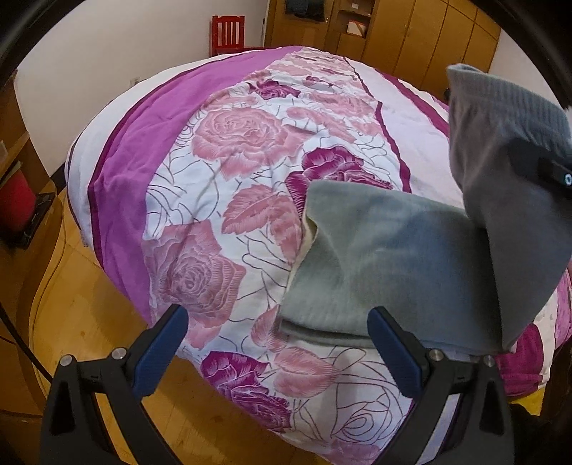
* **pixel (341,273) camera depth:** 16.3cm.
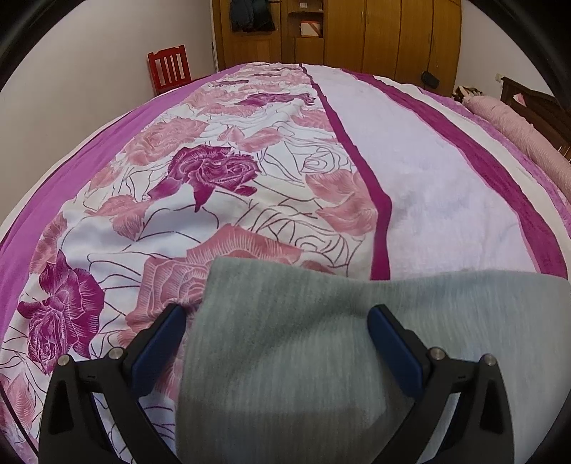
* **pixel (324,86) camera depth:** 37.5cm.
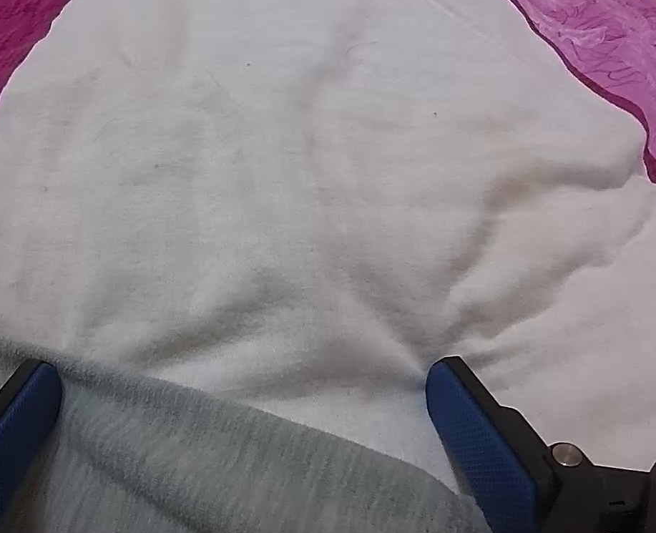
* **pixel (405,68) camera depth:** 16.4cm.
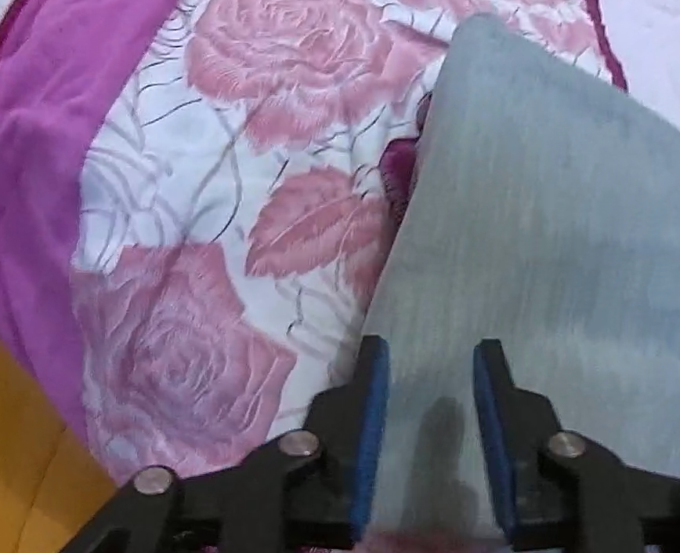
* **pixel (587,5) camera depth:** 31.3cm.
